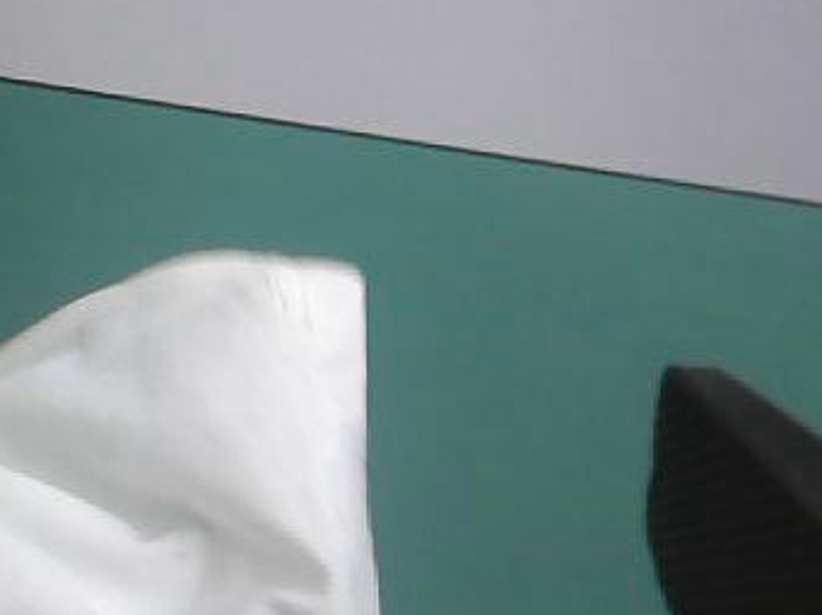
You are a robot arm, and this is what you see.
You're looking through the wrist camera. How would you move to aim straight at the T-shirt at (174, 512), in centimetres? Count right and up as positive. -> (-2.6, -10.3)
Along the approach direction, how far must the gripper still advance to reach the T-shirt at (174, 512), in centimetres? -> 12.2
